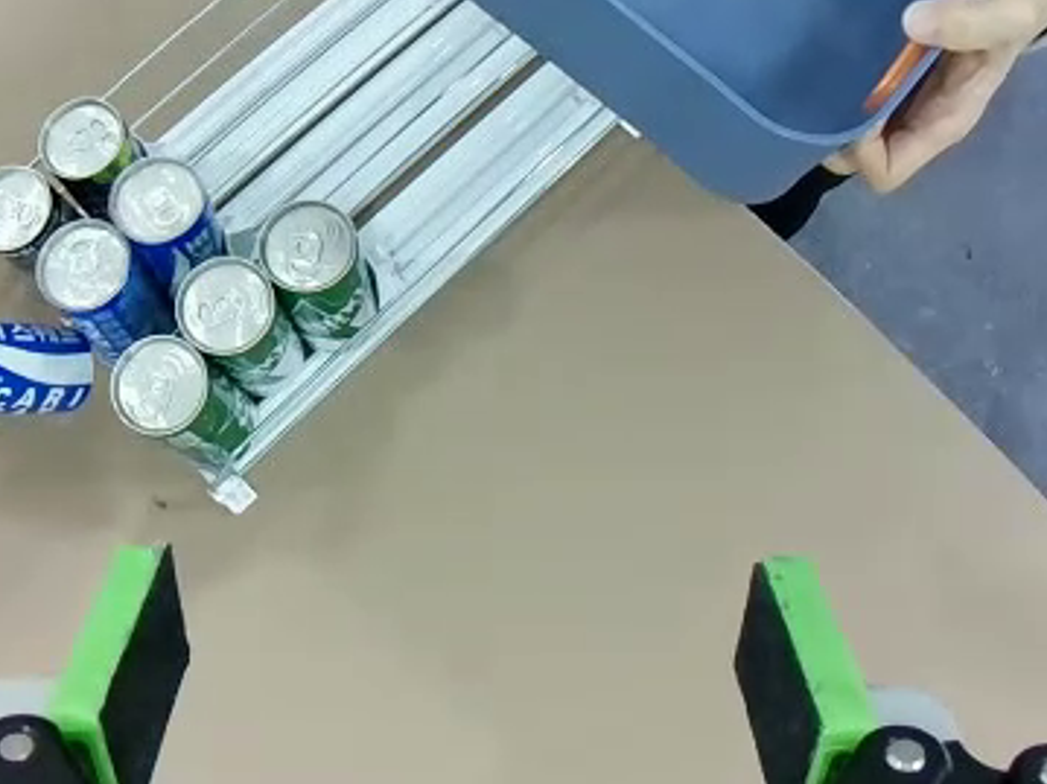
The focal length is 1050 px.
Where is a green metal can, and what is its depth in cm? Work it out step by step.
Position in the image: (228, 310)
Endpoints: (211, 355), (273, 293)
Size in pixels = sqrt((273 - 211)^2 + (355 - 293)^2) = 88 px
Physical size: about 4.5 cm
Distance = focal length * physical size / size in pixels = 1050 * 4.5 / 88 = 53.7 cm
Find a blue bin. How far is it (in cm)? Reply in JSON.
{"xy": [727, 24], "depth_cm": 50.9}
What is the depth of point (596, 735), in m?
0.591
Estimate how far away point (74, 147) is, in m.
0.575
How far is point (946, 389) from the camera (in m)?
1.551
